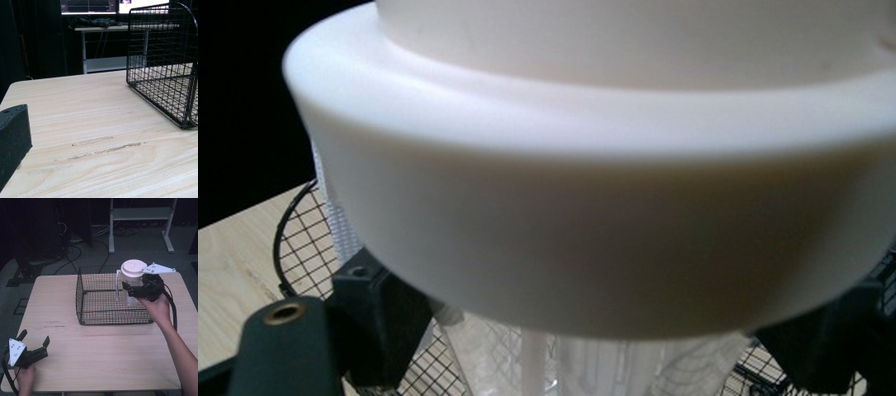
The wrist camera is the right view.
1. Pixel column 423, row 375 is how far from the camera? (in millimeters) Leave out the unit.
297
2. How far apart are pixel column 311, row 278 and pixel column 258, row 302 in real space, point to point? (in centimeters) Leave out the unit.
4.7
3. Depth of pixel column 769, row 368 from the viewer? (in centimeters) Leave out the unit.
30.9
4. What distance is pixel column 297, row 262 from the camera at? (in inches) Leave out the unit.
15.3
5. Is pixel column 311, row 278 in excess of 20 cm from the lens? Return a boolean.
true
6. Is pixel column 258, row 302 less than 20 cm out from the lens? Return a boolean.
false
